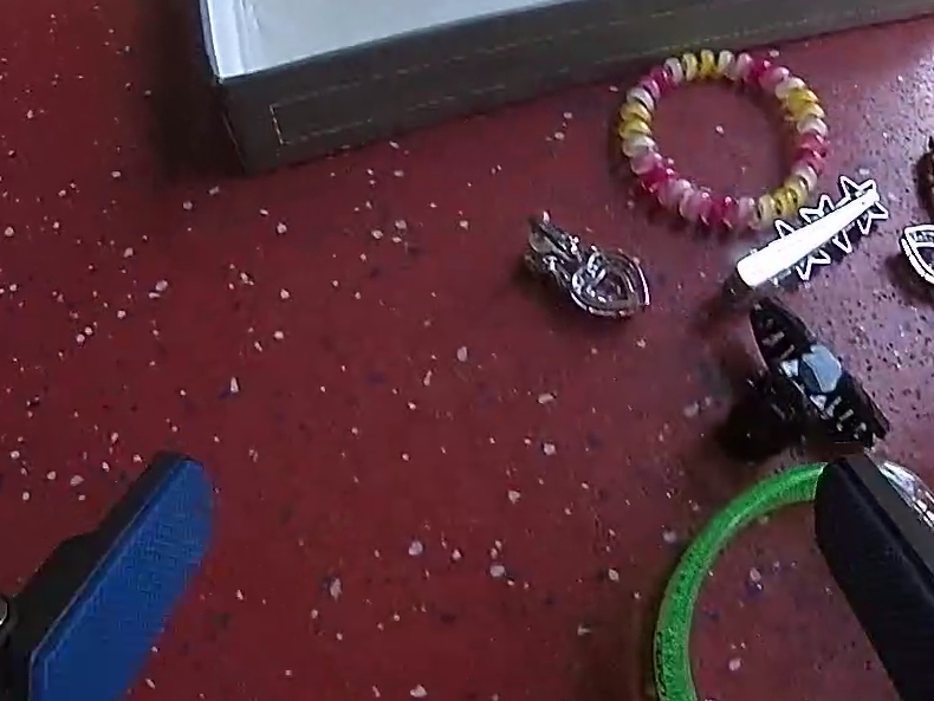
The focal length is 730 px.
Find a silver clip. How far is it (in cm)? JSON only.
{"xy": [607, 280], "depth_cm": 17.7}
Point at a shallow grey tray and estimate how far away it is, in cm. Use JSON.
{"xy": [357, 4], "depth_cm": 25.2}
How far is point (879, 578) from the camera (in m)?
0.08
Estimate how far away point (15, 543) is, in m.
0.14
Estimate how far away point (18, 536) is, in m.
0.14
